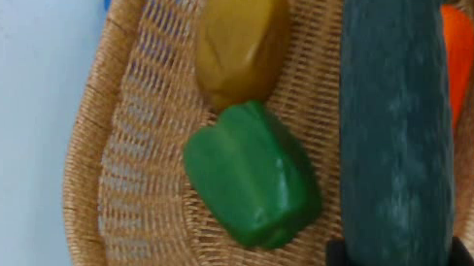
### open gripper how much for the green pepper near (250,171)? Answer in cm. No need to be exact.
Looks like 7 centimetres.

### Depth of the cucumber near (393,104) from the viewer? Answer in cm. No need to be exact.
16 centimetres or so.

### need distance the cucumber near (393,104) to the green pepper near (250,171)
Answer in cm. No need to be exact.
Roughly 18 centimetres in a straight line.

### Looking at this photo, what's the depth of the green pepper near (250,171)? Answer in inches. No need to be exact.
Around 13 inches.

